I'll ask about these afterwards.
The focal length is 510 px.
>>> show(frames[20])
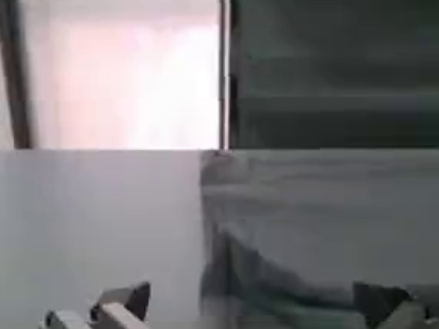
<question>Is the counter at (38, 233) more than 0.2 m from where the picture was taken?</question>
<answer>yes</answer>
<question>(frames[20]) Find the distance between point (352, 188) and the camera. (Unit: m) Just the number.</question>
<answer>0.46</answer>
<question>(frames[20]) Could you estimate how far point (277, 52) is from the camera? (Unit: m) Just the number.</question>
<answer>1.42</answer>
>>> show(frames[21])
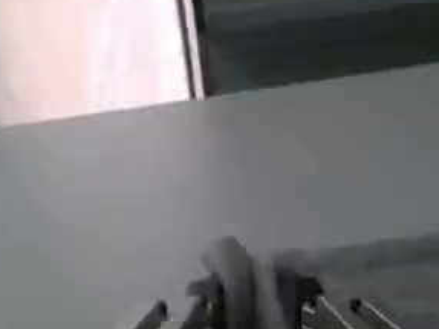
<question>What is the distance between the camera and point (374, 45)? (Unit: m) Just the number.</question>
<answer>1.37</answer>
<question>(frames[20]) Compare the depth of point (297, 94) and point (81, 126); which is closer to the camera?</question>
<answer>point (297, 94)</answer>
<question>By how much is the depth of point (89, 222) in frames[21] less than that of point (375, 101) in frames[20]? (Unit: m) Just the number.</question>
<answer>0.82</answer>
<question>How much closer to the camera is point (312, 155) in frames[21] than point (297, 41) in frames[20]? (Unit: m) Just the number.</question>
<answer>1.11</answer>
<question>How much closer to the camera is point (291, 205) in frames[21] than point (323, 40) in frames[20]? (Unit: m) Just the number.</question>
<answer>1.15</answer>
